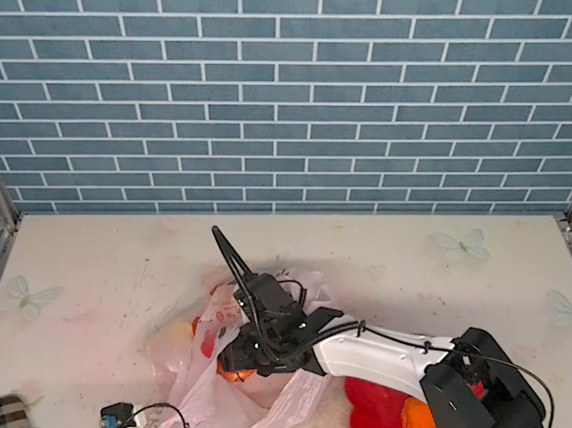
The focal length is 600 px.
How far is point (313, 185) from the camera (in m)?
1.22
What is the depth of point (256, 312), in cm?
79.0
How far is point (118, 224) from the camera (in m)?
1.23
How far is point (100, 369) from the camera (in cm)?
100.1
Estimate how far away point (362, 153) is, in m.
1.15
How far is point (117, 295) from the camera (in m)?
1.11
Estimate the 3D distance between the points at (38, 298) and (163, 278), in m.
0.23
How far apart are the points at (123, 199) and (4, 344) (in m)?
0.38
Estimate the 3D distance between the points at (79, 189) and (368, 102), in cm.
60.8
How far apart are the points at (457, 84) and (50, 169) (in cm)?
78.1
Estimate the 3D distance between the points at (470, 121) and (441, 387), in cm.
68.9
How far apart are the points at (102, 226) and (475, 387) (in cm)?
85.4
